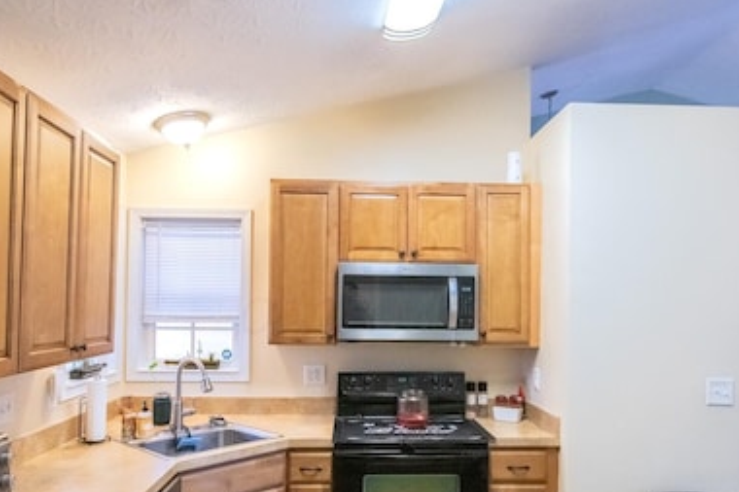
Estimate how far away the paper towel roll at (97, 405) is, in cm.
245.9
